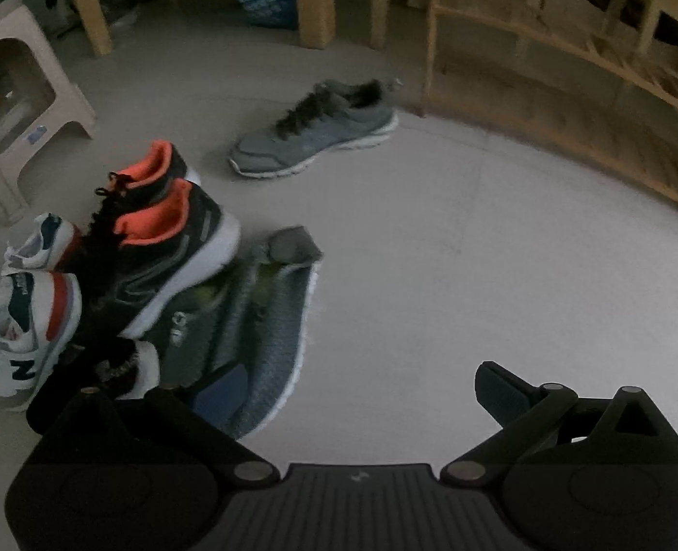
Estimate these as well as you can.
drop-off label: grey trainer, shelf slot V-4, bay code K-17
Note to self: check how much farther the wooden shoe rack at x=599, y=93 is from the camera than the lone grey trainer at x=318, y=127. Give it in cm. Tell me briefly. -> Depth-wise, the wooden shoe rack at x=599, y=93 exceeds the lone grey trainer at x=318, y=127 by 20.0 centimeters.
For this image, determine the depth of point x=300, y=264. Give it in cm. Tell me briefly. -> Seen from the camera, point x=300, y=264 lies at a depth of 43.7 centimeters.
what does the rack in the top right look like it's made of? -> wood
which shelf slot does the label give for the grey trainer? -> slot V-4
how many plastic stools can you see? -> there's one stool, over on the left.
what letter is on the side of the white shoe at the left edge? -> a dark letter n
